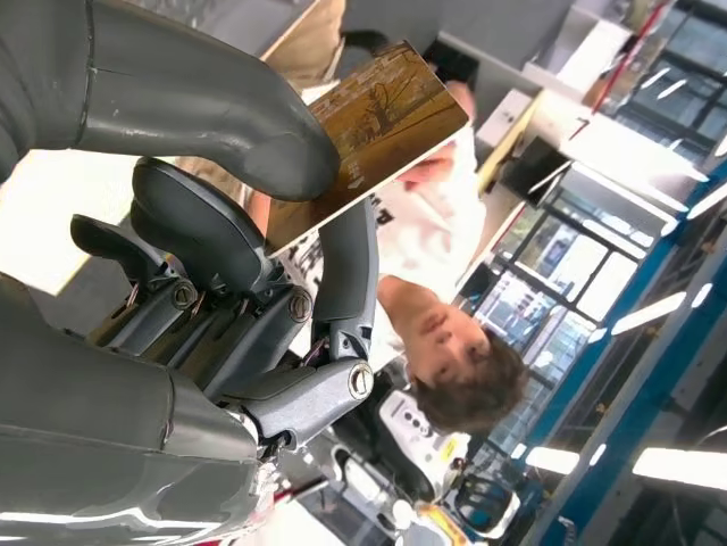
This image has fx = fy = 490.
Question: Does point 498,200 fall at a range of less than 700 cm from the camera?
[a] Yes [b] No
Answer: a

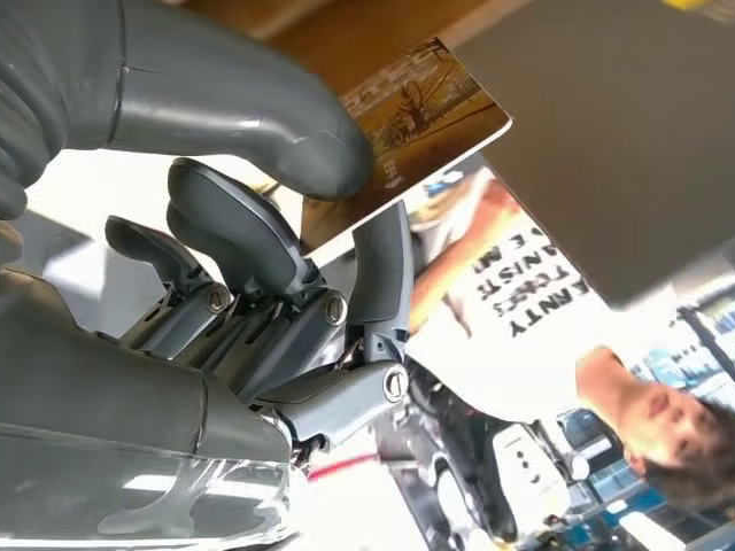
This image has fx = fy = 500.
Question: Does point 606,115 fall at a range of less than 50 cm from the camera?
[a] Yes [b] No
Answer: a

